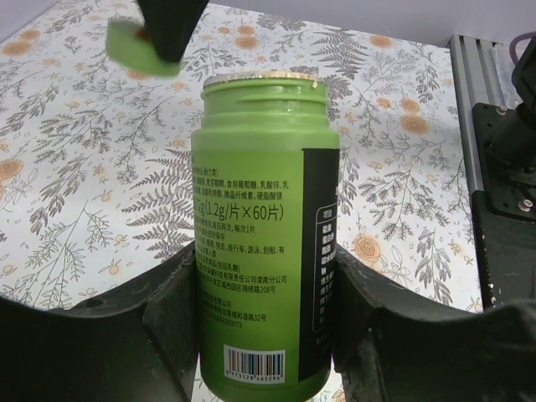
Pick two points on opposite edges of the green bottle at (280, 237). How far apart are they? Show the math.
Real span ≈ 4.5 cm
Opposite edges: (195, 237), (335, 237)
Apparent span = 335 − 195 = 140 px
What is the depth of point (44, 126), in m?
0.409
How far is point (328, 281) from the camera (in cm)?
10.5
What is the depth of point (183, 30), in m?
0.202
